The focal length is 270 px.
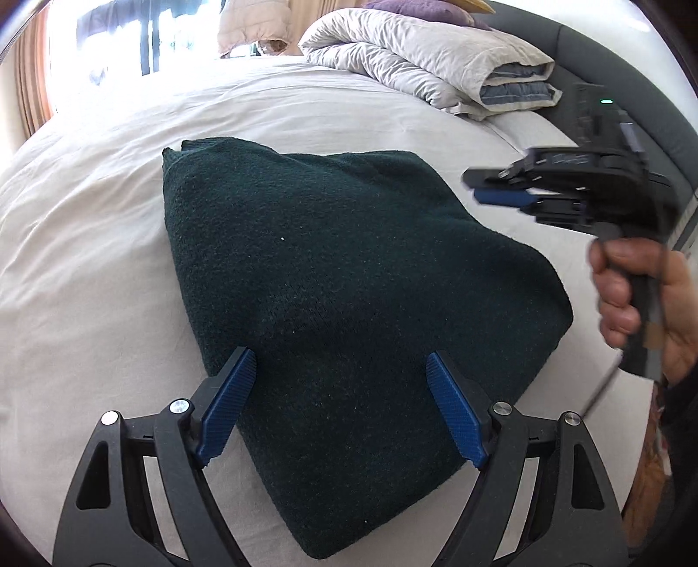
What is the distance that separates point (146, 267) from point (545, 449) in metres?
0.240

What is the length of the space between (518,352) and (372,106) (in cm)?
54.6

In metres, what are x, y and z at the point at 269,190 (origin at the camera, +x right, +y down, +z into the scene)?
(-0.046, -0.057, 0.159)

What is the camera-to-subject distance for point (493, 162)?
0.446 m

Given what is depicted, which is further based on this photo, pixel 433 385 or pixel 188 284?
pixel 188 284

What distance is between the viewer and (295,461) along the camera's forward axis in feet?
0.301

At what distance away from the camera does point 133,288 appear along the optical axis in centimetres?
14.9

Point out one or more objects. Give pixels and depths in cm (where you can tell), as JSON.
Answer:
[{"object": "dark green fleece garment", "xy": [340, 279], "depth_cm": 13.1}, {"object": "dark upholstered headboard", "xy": [609, 67]}, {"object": "white bed sheet", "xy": [87, 244]}, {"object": "folded grey-white duvet", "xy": [419, 52]}]

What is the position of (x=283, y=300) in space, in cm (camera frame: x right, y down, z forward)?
(-2.7, 0.9, 12.1)

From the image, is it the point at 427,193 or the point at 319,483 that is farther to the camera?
the point at 427,193

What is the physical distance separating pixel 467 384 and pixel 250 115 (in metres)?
0.453

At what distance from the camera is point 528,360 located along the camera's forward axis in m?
0.132

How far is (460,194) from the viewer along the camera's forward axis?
1.020 feet

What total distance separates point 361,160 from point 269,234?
0.119 metres

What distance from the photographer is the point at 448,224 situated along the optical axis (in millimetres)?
178

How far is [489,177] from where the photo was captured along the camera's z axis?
0.602ft

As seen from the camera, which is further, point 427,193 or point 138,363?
point 427,193

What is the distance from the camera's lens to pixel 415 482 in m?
0.089
